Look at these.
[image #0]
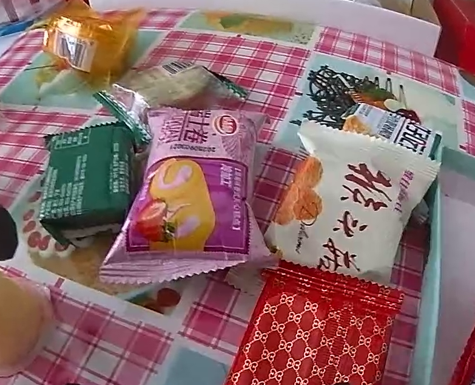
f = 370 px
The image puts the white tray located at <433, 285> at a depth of 13.1 centimeters.
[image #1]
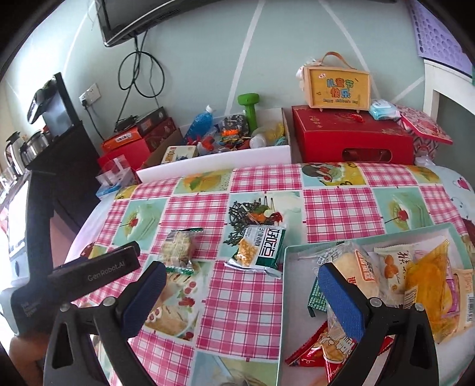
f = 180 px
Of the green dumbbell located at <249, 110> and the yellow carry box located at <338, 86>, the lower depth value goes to the yellow carry box.
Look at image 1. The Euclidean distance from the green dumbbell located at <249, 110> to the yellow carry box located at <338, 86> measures 29.8 centimeters.
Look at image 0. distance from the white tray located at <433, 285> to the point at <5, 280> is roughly 16.8 centimeters
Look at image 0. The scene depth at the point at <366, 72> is 27.3 centimeters.
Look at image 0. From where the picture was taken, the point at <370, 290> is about 13.6 centimeters away.
